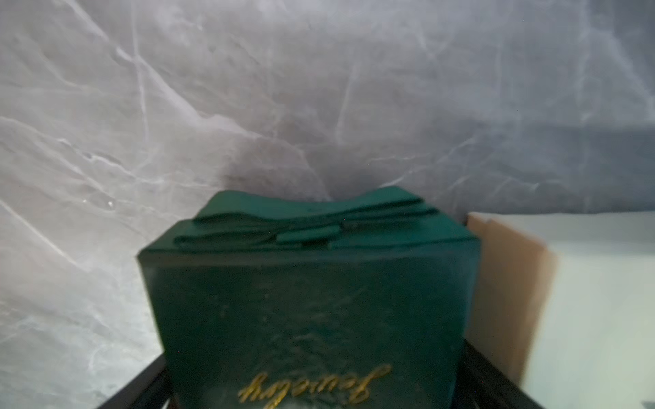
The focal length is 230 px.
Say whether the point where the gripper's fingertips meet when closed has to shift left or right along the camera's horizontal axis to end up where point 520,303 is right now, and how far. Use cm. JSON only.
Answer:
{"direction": "right", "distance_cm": 5.5}

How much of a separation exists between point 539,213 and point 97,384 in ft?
0.696

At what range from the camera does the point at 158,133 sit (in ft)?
0.264

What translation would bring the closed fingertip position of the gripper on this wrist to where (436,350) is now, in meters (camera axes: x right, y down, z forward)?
(0.031, -0.012, -0.032)

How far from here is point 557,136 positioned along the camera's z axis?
84 mm

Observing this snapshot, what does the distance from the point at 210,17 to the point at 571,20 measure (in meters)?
0.117

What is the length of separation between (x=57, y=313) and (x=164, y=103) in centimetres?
10.1

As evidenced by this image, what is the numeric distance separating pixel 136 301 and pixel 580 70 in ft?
0.621

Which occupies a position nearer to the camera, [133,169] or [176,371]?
[176,371]

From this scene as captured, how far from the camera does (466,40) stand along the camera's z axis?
0.075 meters

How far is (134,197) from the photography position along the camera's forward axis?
0.284 feet

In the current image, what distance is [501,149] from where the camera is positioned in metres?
0.085

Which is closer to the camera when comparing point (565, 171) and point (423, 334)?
point (423, 334)

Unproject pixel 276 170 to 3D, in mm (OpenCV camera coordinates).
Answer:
(-16, -10, 85)

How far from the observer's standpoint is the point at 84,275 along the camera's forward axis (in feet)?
0.311

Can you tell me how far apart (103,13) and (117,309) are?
4.13 inches

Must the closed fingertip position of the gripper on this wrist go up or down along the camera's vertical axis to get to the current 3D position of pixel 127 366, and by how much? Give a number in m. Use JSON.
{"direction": "down", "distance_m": 0.023}

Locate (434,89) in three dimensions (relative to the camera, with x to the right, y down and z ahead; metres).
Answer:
(0.040, -0.036, 0.079)

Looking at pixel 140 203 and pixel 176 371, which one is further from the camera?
pixel 140 203

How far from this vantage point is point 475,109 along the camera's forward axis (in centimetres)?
8.1

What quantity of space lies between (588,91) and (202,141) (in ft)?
0.452

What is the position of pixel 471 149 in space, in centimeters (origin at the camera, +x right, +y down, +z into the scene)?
(5.6, -1.7, 8.5)

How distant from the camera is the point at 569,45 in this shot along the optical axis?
0.252 ft

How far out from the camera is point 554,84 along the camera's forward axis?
0.080 meters

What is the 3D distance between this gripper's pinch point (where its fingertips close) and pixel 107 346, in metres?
0.100
